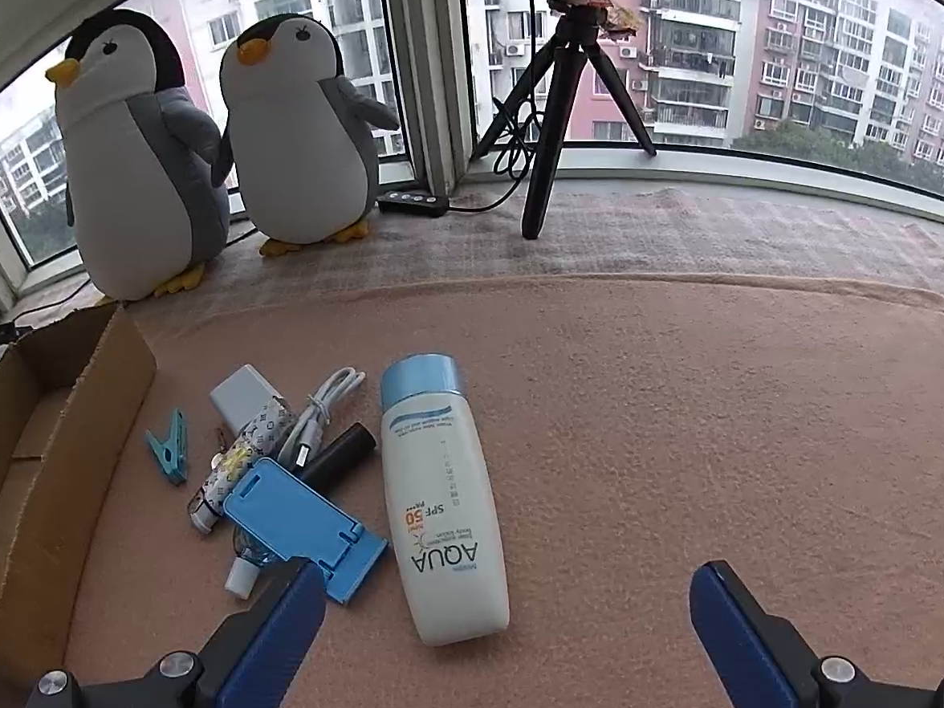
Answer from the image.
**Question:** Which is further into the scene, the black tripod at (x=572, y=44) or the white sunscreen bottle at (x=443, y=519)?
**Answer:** The black tripod.

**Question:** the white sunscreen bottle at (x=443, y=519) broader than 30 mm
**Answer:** Yes.

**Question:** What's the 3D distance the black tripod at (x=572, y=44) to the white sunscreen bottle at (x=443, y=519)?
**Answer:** 14.4 in.

